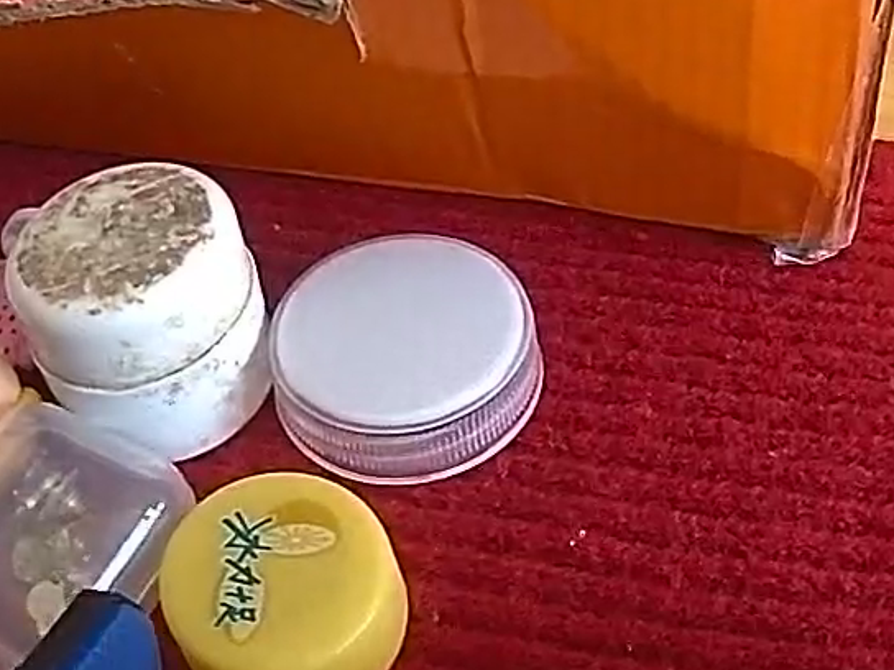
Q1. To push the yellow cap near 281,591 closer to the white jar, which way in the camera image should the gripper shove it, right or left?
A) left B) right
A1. A

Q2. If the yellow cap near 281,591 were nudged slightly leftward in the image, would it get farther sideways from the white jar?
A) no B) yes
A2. A

